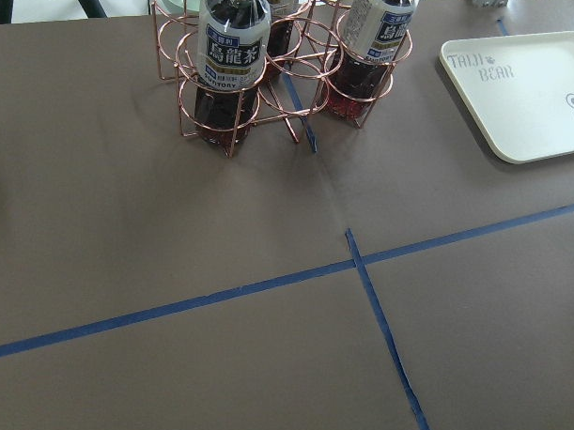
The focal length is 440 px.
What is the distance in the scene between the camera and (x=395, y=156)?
555 mm

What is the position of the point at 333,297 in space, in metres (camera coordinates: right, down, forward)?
(0.048, 0.086, 0.455)

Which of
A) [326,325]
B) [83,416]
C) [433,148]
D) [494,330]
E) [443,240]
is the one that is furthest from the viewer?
[433,148]

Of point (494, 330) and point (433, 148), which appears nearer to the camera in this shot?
point (494, 330)

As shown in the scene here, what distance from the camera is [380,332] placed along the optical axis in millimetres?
446

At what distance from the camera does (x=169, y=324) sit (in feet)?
1.36

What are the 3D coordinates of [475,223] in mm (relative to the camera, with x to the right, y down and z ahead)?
(230, 11, 529)

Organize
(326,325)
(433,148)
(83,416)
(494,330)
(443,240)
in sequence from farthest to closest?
(433,148)
(443,240)
(494,330)
(326,325)
(83,416)

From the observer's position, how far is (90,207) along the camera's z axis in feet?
1.49

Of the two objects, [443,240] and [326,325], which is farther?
[443,240]

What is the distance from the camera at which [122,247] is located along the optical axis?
44.0 cm

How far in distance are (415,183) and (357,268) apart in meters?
0.14

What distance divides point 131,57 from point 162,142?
0.13 meters

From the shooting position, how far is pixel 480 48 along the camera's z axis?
2.227 feet

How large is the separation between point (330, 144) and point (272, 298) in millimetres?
212

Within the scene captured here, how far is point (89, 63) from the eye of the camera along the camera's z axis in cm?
53.5

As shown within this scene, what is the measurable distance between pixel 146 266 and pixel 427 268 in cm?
30.4

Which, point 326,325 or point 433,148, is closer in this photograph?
point 326,325

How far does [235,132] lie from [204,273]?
0.15m

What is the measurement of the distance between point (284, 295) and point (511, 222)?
1.005 ft

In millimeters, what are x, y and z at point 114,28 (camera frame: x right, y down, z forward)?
(-222, -240, 568)

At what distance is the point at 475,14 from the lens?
0.72 meters

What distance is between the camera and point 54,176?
18.18 inches
